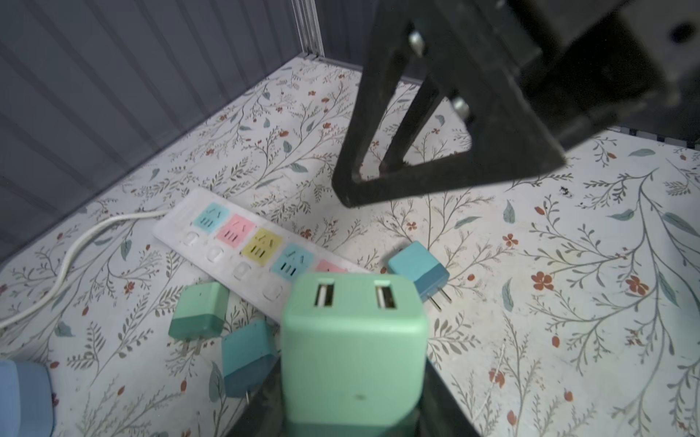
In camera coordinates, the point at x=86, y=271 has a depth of 31.0 cm.
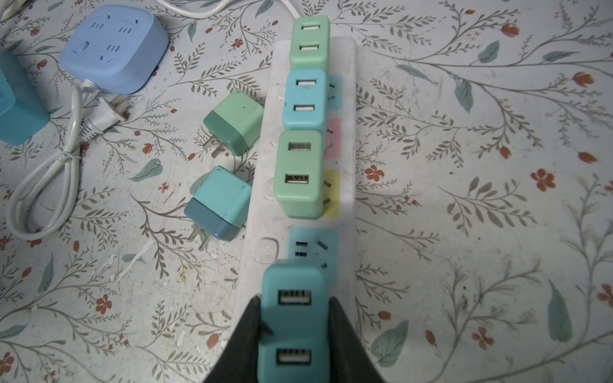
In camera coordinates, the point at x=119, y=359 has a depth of 16.7 cm.
